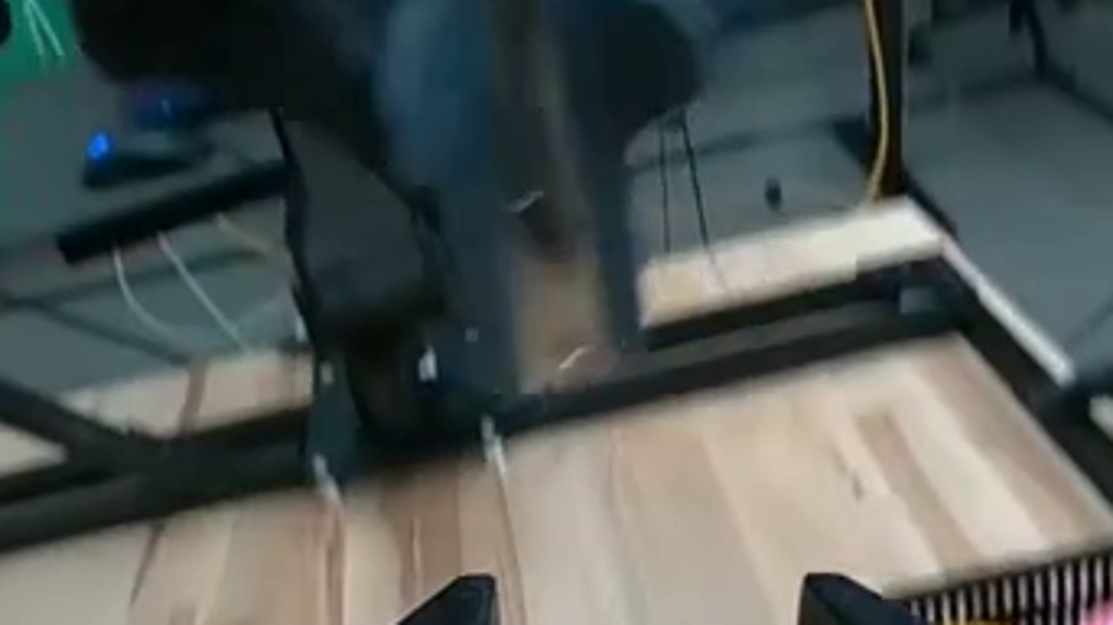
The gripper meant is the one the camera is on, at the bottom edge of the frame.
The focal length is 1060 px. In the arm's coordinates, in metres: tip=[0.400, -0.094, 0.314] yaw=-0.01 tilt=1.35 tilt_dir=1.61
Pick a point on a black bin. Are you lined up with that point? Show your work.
Black bin: pixel (1033, 603)
Spot straight below the gripper: below the picture
Error right in the picture ≈ 0.145 m
Error up in the picture ≈ 0.259 m
Picture right, in the arm's axes = (cos(yaw), sin(yaw)) = (cos(-0.01), sin(-0.01)) = (1.000, -0.010)
Picture up, in the arm's axes = (-sin(yaw), cos(yaw)) = (0.010, 1.000)
Move = error right * picture right + error up * picture up = 0.145 * (1.000, -0.010) + 0.259 * (0.010, 1.000) = (0.148, 0.258) m
New position = tip + move = (0.400, -0.094) + (0.148, 0.258) = (0.548, 0.164) m
Length of the move = sqrt(0.148^2 + 0.258^2) = 0.297 m
Lined up (within 0.02 m)? 0.297 >= 0.02, so no
